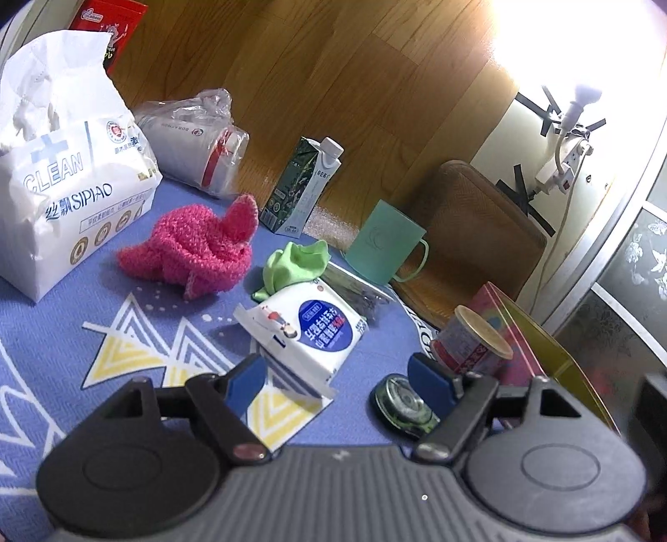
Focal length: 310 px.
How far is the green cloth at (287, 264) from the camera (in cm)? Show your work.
True size ≈ 3.0 cm
Edges: (281, 249), (295, 284)
Size in pixels = sqrt((295 - 281)^2 + (284 - 249)^2) = 38 px
Distance = focal length * true size / size in pixels = 310 * 3.0 / 38 = 24.5 cm
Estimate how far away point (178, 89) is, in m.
0.34
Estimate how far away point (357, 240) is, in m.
0.43
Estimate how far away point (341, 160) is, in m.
0.45
